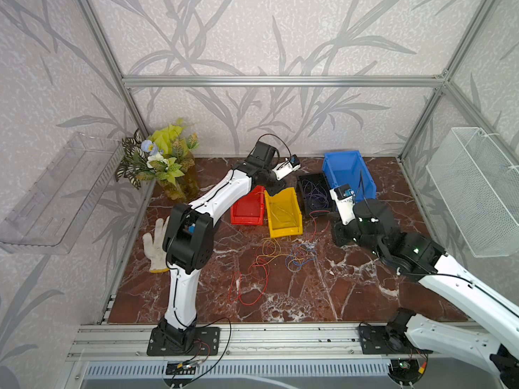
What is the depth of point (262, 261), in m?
0.90
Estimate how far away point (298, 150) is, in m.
1.24
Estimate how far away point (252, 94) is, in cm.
103.0
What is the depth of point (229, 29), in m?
0.85
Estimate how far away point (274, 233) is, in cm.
93.6
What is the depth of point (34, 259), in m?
0.63
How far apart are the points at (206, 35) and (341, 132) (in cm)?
68.3
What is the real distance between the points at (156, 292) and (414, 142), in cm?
120.0
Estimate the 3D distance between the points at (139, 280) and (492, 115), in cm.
124.0
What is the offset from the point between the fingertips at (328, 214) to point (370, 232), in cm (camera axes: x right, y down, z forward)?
4.0, 0.7, -20.1
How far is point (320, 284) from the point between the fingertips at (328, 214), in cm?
28.1
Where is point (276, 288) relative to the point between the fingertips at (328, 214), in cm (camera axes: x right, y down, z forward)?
-14.1, 25.8, 12.5
